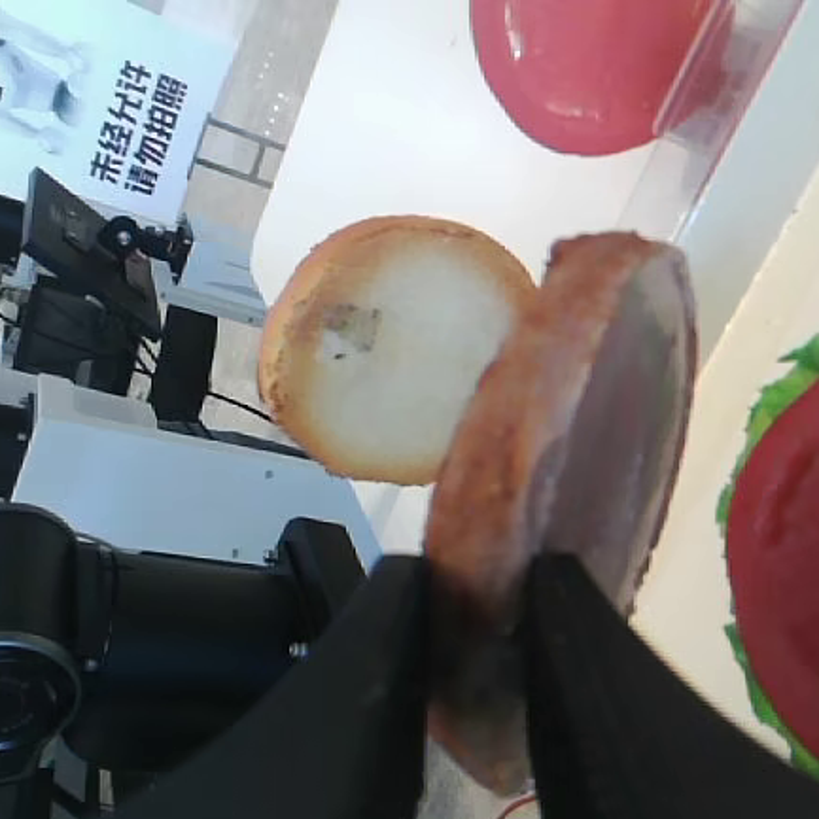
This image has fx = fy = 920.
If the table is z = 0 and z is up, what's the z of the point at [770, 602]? around 3.3 centimeters
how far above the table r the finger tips around 11.9 centimeters
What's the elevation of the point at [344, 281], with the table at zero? around 8.6 centimeters
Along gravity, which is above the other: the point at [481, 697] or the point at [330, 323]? the point at [481, 697]
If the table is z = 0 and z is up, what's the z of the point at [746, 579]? around 3.3 centimeters
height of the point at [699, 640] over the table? around 0.0 centimeters
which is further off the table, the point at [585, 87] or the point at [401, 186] the point at [585, 87]
